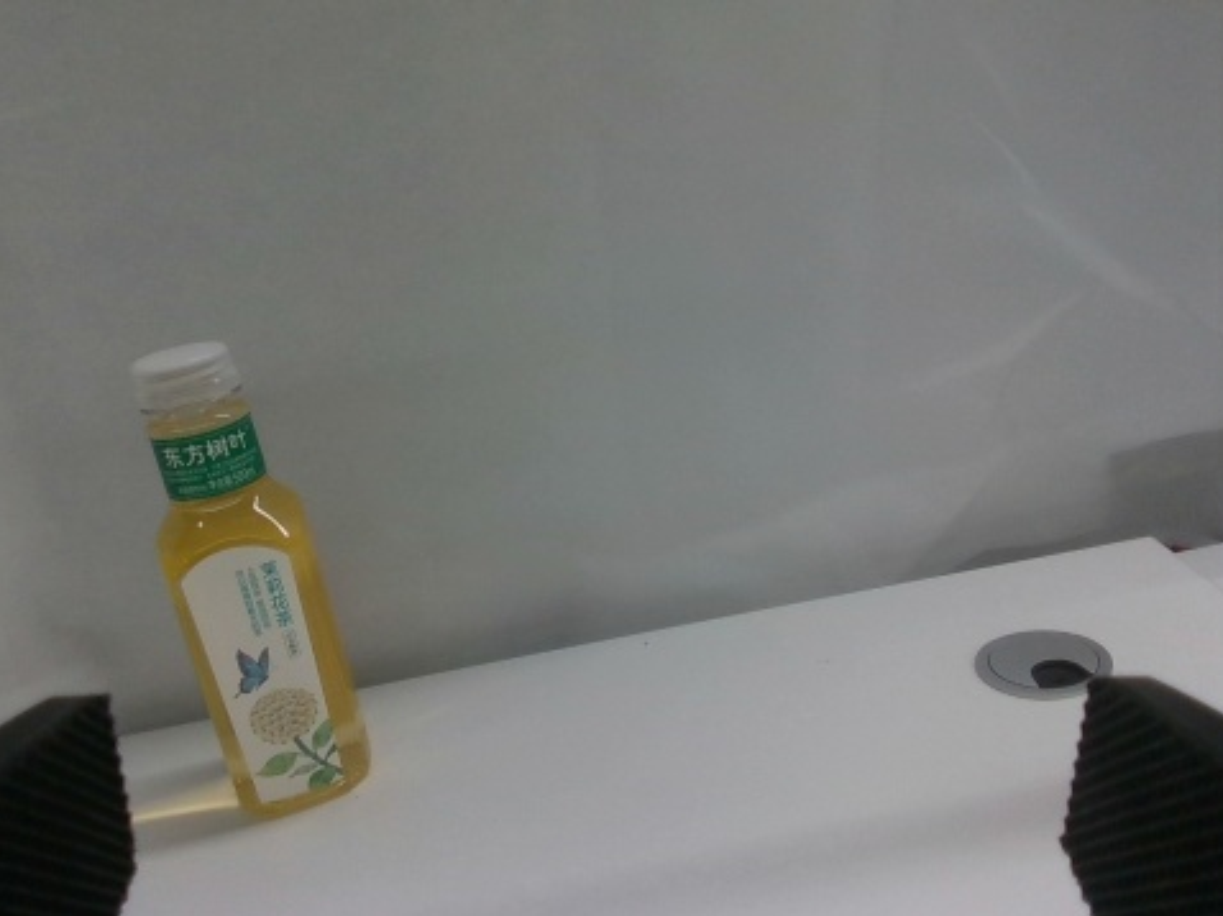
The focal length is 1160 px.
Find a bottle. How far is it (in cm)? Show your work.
Pixel: (236, 538)
Opposite edges: (177, 346), (310, 803)
Size in the image = sqrt((310 - 177)^2 + (803 - 346)^2) = 476 px
Physical size: about 21.3 cm
Depth = focal length * physical size / size in the image = 1160 * 21.3 / 476 = 51.9 cm
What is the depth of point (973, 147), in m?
0.584
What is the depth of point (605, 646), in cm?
62.7
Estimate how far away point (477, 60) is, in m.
0.540
